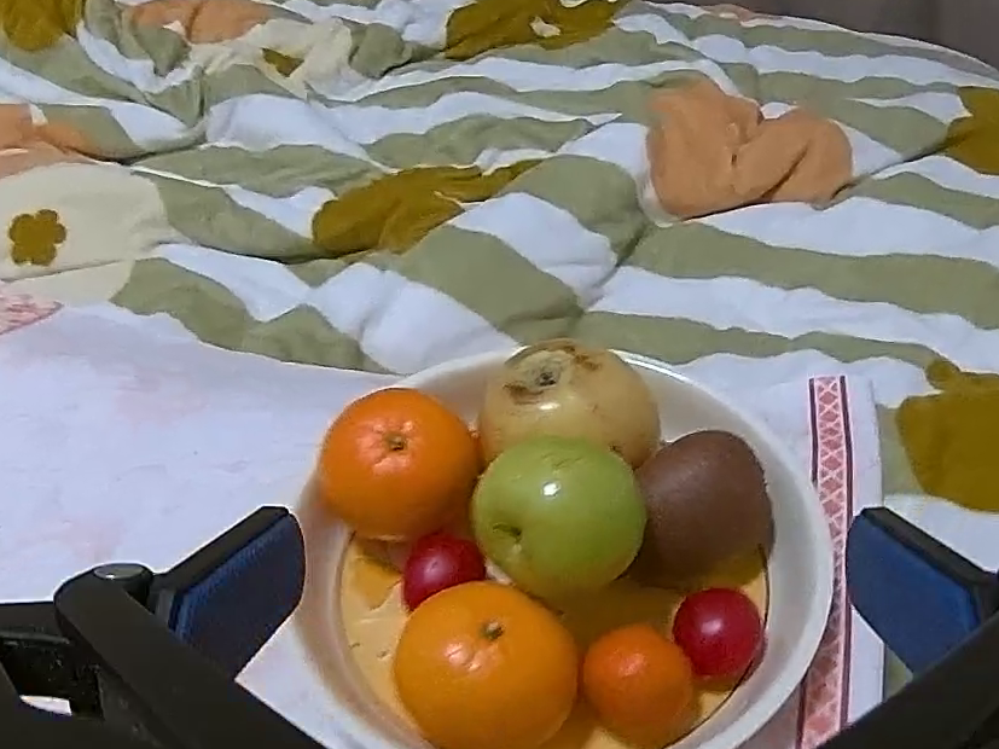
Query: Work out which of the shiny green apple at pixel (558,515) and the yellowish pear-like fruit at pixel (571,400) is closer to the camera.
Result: When the shiny green apple at pixel (558,515) and the yellowish pear-like fruit at pixel (571,400) are compared by distance to the camera, the closer is the shiny green apple.
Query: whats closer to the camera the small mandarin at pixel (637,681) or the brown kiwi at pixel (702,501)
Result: When the small mandarin at pixel (637,681) and the brown kiwi at pixel (702,501) are compared by distance to the camera, the closer is the small mandarin.
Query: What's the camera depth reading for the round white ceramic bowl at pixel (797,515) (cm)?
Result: Seen from the camera, the round white ceramic bowl at pixel (797,515) lies at a depth of 32.4 centimetres.
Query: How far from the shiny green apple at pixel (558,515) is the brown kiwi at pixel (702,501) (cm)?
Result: The distance from the brown kiwi at pixel (702,501) to the shiny green apple at pixel (558,515) is 6.2 centimetres.
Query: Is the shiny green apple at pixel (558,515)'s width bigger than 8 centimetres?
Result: no
